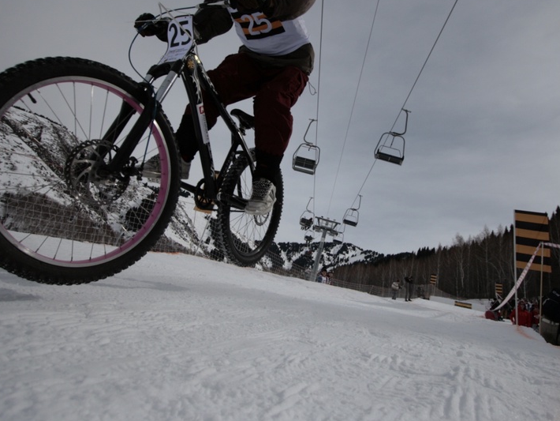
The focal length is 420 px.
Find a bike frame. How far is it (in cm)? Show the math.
Position in the image: (199, 120)
Edge pixels: (145, 77), (244, 207)
Size in pixels = √((244 − 145)² + (207 − 77)²) = 163 px
Physical size ≈ 65.3 cm
Distance from the camera = focal length × physical size / size in pixels = 420 × 65.3 / 163 = 168.3 cm
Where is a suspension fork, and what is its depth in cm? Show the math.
Position in the image: (139, 122)
Edge pixels: (106, 169), (178, 61)
Size in pixels = √((178 − 106)² + (169 − 61)²) = 130 px
Physical size ≈ 43.0 cm
Distance from the camera = focal length × physical size / size in pixels = 420 × 43.0 / 130 = 138.9 cm
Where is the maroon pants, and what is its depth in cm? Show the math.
Position in the image: (264, 95)
Edge pixels: (220, 64), (291, 127)
Size in pixels = √((291 − 220)² + (127 − 64)²) = 95 px
Physical size ≈ 43.8 cm
Distance from the camera = focal length × physical size / size in pixels = 420 × 43.8 / 95 = 193.6 cm
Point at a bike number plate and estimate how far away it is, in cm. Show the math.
Position in the image: (179, 39)
Edge pixels: (171, 62), (187, 15)
Size in pixels = √((187 − 171)² + (62 − 15)²) = 50 px
Physical size ≈ 18.5 cm
Distance from the camera = focal length × physical size / size in pixels = 420 × 18.5 / 50 = 155.4 cm
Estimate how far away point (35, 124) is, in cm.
131.0
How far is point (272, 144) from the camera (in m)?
1.936
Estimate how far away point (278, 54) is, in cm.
195.5
